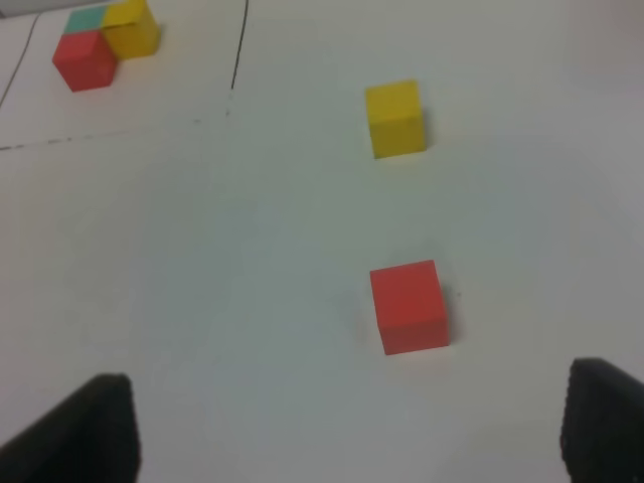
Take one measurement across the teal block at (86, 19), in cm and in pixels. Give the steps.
Actual size ≈ 3.6 cm
Edge pixels: (68, 22), (103, 17)
Apparent size = √((103 − 68)² + (22 − 17)²) = 35 px
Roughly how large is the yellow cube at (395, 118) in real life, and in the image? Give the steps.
Actual size ≈ 5.3 cm
Edge pixels: (390, 85), (401, 153)
Apparent size = √((401 − 390)² + (153 − 85)²) = 69 px
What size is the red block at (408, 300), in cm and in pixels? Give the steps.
Actual size ≈ 5.2 cm
Edge pixels: (402, 266), (418, 349)
Apparent size = √((418 − 402)² + (349 − 266)²) = 85 px
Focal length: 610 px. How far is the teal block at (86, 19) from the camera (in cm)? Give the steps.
Depth = focal length × actual size / apparent size = 610 × 3.6 / 35 = 62.7 cm
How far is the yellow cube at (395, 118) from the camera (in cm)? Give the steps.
Depth = focal length × actual size / apparent size = 610 × 5.3 / 69 = 46.9 cm
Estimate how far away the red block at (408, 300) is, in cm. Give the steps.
Depth = focal length × actual size / apparent size = 610 × 5.2 / 85 = 37.3 cm
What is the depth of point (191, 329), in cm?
41.8
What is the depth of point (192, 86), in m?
0.584
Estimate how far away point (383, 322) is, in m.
0.361
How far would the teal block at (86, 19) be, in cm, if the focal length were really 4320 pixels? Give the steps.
Depth = focal length × actual size / apparent size = 4320 × 3.6 / 35 = 444.3 cm
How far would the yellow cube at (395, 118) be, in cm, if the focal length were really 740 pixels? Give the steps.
Depth = focal length × actual size / apparent size = 740 × 5.3 / 69 = 56.8 cm
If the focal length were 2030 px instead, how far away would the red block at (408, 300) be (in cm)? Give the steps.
Depth = focal length × actual size / apparent size = 2030 × 5.2 / 85 = 124.2 cm
